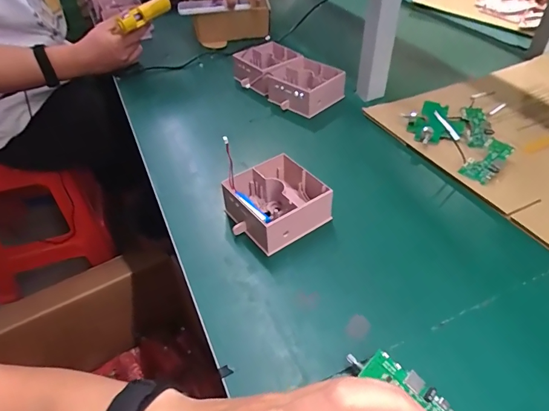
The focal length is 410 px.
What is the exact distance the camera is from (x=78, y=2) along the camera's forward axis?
109.5 centimetres

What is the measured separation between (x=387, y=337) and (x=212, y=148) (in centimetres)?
38.9

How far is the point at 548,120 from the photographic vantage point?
0.672 meters

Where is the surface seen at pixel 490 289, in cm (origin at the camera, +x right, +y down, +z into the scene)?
(22.9, 9.0, 43.2)

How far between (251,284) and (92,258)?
40.51 inches

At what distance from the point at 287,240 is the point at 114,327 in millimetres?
686

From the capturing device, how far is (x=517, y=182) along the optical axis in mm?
550

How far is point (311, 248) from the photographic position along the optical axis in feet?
1.624

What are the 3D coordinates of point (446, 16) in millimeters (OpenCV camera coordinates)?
(453, -499, 1072)

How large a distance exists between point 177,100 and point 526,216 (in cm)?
62.3

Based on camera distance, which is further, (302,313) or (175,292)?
(175,292)

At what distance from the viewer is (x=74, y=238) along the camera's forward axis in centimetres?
124.5

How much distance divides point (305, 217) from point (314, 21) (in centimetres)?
66.5

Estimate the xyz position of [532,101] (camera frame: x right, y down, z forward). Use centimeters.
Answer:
(45.4, -18.2, 71.6)

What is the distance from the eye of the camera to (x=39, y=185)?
109.8 centimetres

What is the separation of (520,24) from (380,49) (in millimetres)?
517

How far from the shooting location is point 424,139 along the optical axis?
606 millimetres

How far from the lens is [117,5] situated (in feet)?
3.401

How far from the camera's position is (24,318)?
2.923 ft

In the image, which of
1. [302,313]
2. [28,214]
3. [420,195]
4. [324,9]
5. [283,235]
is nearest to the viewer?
[302,313]

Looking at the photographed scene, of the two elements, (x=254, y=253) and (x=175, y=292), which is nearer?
(x=254, y=253)

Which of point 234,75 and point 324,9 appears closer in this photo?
point 234,75

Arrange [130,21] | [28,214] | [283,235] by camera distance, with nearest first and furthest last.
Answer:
1. [283,235]
2. [130,21]
3. [28,214]
